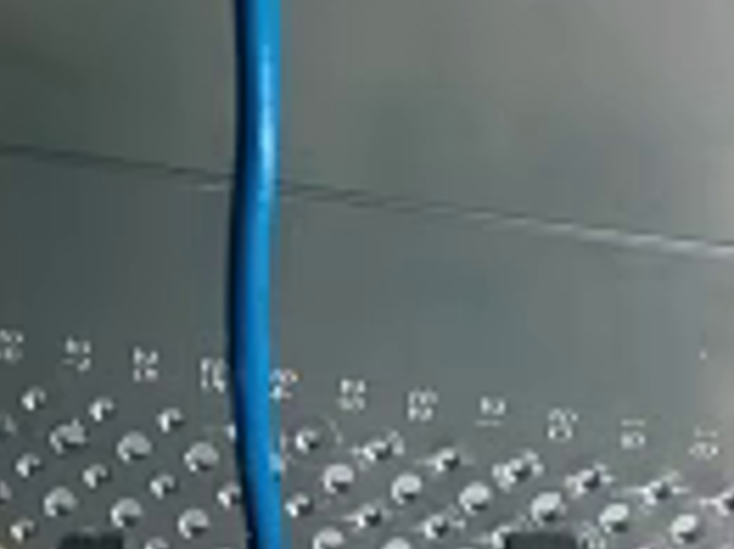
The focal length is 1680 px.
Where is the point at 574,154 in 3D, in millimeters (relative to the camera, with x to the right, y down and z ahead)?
(56, -32, 464)

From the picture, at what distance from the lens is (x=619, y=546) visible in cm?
48.2

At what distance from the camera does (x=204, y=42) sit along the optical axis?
46.3 centimetres

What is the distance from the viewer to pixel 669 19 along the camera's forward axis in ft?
1.502

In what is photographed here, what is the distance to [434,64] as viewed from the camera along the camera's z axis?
0.462 meters

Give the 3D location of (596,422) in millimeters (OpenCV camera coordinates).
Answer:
(65, 42, 476)

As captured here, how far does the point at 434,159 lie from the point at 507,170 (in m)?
0.020

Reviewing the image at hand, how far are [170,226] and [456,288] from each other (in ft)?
0.268

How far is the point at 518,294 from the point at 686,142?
2.37 inches

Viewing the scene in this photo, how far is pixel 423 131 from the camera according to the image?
46.6 cm

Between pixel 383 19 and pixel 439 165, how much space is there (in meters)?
0.042

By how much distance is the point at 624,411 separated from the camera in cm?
47.5

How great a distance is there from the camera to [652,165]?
464mm

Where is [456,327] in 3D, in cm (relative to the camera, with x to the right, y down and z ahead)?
(2.5, 1.5, 47.4)

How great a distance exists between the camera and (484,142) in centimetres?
46.5

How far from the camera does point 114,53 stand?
46.6cm

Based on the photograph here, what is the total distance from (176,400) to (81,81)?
3.67 inches

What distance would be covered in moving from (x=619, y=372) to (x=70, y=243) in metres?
0.158
